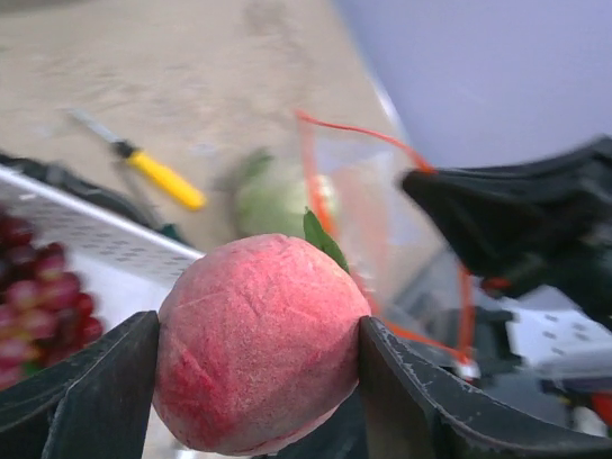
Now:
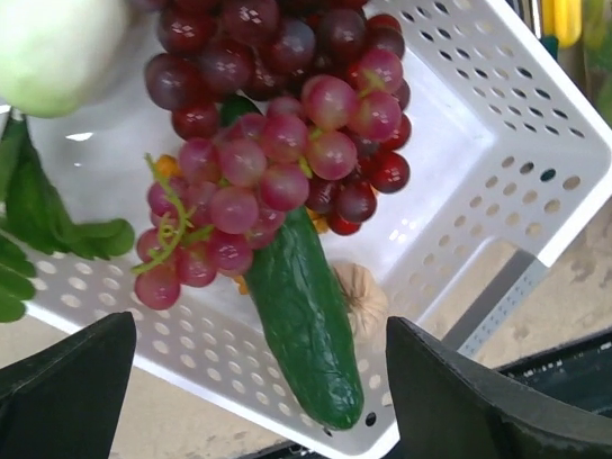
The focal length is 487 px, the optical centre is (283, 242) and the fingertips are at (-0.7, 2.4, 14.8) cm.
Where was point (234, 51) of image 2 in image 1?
out of view
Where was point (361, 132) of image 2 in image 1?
[49, 304]
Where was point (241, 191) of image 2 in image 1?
out of view
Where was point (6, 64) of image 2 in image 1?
out of view
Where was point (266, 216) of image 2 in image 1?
[1, 373]
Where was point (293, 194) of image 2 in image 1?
[16, 354]
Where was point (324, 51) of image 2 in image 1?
[13, 271]
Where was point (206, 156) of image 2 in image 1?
out of view
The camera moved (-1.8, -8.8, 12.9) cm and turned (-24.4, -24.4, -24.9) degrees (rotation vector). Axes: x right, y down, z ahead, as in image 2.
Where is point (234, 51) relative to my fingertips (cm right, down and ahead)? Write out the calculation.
Match in image 1: out of view, so can't triangulate
Depth ~ 18.3 cm
Right of the camera = (x - centre x) * depth / focal length = (234 - 283) * 18.3 / 487 = -1.8 cm
Down from the camera = (y - centre y) * depth / focal length = (51 - 242) * 18.3 / 487 = -7.2 cm
Offset = (right, down, depth) - fingertips = (-1.8, -7.2, 18.3) - (-0.7, 2.4, 14.8) = (-1.1, -9.6, 3.5) cm
If I closed now, would that point be between the fingertips? no
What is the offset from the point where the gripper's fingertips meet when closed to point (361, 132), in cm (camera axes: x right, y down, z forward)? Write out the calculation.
Match in image 1: (49, 304)
Lens distortion: small
Without the rotation = (49, 304) rotated by (24.4, 24.4, 24.9) degrees = (302, 41)
Shift in y = 41 - 132 = -91 px
Pixels from centre = 41 - 242 = -201 px
Depth = (focal length * move down - pixels from centre * move ahead) / shift = (487 * (-8.8) - (-201) * 12.9) / (-91) = (-4285.6 - (-2592.9)) / (-91) = -1692.7 / (-91) = 18.6 cm
Right of the camera = (x - centre x) * depth / focal length = (361 - 283) * 18.6 / 487 = 3.0 cm
Down from the camera = (y - centre y) * depth / focal length = (132 - 242) * 18.6 / 487 = -4.2 cm
Offset = (right, down, depth) - fingertips = (3.0, -4.2, 18.6) - (-0.7, 2.4, 14.8) = (3.7, -6.6, 3.8) cm
If I closed now, would that point be between the fingertips? no
